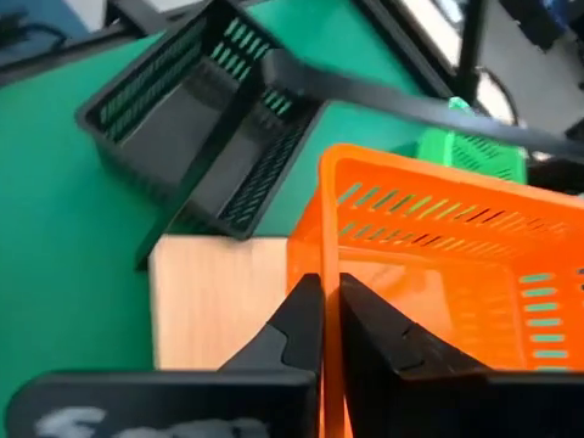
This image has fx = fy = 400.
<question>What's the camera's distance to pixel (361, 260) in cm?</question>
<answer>16.7</answer>
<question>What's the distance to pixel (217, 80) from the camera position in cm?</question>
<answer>31.2</answer>
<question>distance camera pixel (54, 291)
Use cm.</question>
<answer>20.9</answer>
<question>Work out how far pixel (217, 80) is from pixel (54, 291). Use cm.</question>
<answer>19.3</answer>
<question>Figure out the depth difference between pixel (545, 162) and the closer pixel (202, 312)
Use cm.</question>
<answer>25.3</answer>
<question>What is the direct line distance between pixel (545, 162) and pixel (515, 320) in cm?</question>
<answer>34.1</answer>
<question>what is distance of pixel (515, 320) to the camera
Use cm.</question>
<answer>18.8</answer>
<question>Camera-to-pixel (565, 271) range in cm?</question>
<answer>17.8</answer>
